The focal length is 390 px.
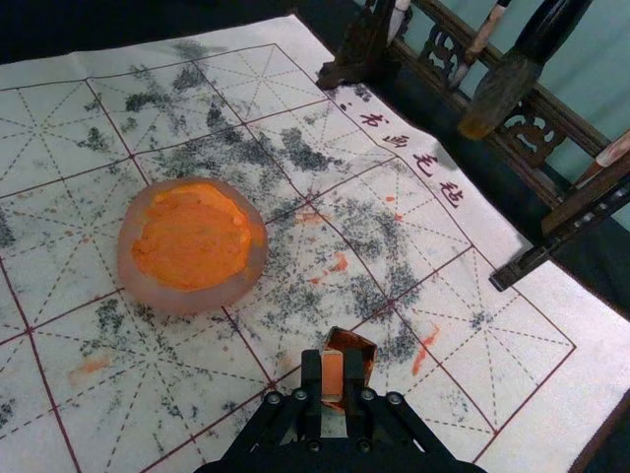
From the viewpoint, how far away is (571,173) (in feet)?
1.210

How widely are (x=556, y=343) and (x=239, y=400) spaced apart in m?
0.224

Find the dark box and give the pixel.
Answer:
(356, 343)

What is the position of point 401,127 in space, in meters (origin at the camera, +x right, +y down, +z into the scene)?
(0.087, -0.107, 0.379)

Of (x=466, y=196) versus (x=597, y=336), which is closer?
(x=597, y=336)

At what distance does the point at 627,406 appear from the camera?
10.11 inches

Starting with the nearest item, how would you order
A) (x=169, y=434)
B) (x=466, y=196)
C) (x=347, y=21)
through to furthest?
(x=169, y=434) < (x=466, y=196) < (x=347, y=21)

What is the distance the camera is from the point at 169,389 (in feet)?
0.693

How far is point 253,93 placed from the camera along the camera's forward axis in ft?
1.204

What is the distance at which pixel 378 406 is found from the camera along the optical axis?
12.8 cm

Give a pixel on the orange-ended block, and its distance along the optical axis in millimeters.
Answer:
(332, 372), 150 millimeters

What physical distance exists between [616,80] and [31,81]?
0.493 m

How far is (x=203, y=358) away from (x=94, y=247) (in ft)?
0.339

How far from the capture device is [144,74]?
13.80 inches

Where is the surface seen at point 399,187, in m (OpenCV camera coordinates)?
(0.072, -0.041, 0.323)

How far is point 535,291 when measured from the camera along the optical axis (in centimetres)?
29.8

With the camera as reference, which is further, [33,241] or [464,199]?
[464,199]

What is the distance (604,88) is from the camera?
341 mm

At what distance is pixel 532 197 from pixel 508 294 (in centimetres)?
11.6
